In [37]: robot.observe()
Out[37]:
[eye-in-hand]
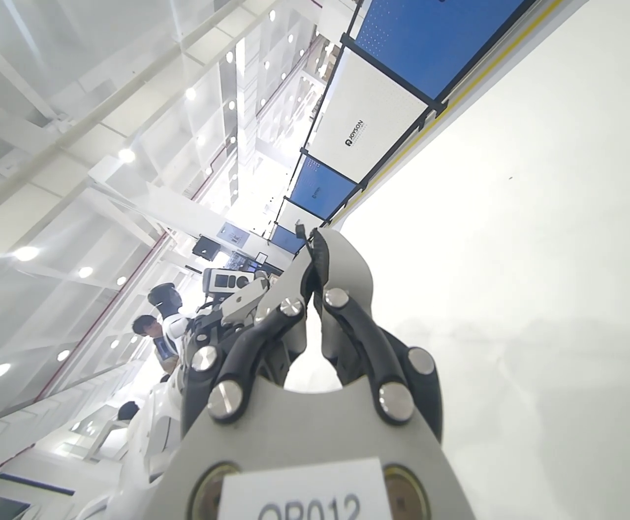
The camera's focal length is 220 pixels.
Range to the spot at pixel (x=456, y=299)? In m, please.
about 0.21 m
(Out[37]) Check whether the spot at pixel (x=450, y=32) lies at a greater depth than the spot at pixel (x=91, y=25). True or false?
false
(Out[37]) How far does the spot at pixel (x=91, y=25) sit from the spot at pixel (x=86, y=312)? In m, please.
about 4.44 m
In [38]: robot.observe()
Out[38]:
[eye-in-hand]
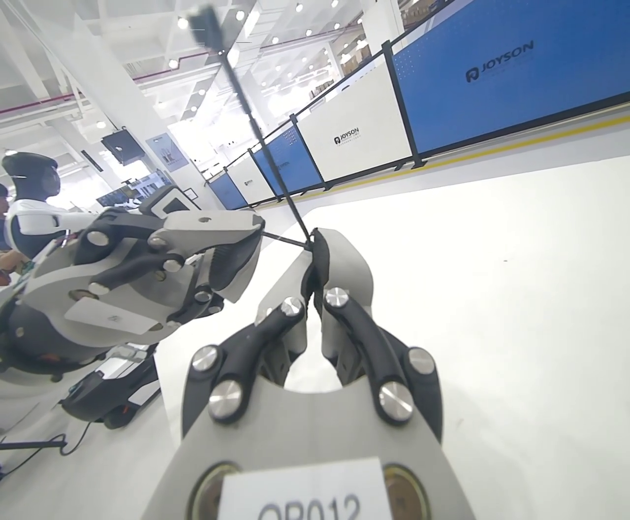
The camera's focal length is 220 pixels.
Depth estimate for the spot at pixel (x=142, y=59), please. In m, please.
about 3.60 m
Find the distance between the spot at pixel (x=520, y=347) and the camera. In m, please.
about 0.18 m
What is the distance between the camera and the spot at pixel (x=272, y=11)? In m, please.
about 4.08 m
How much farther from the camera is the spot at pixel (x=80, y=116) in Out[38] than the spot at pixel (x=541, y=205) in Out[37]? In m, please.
3.32 m
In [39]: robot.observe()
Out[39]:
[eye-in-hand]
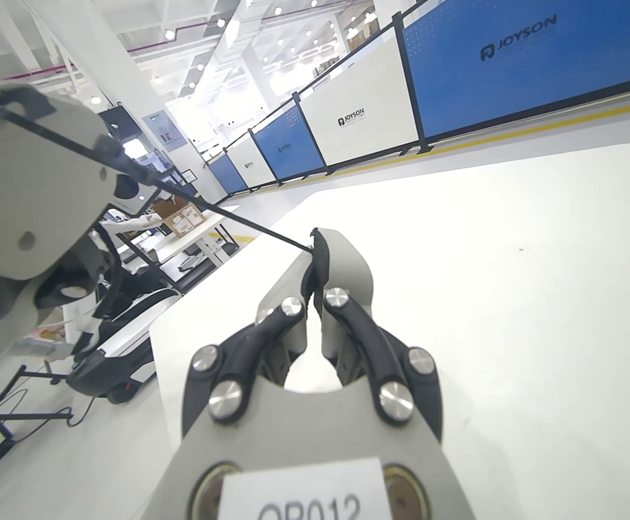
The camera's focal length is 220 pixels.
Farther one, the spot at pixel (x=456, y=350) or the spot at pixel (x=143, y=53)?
the spot at pixel (x=143, y=53)
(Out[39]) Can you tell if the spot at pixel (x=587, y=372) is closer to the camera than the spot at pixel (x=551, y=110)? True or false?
true
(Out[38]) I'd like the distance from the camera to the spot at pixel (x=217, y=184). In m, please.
about 4.32 m
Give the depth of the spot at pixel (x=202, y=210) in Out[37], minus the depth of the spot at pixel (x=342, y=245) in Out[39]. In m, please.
3.85 m
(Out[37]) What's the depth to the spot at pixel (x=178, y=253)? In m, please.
about 4.75 m
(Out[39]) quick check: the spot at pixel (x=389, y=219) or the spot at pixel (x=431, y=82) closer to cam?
the spot at pixel (x=389, y=219)
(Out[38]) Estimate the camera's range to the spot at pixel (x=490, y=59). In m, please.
about 1.34 m
